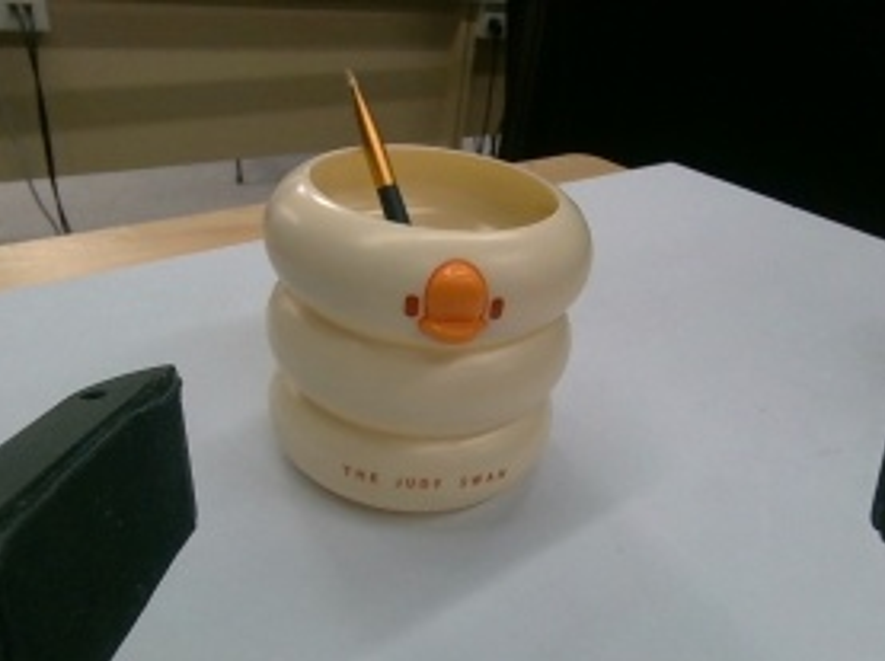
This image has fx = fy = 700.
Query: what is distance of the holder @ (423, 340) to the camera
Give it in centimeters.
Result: 19.1 cm
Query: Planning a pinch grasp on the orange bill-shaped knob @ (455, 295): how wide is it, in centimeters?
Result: 1.7 cm
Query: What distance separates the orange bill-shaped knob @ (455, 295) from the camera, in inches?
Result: 7.1 in
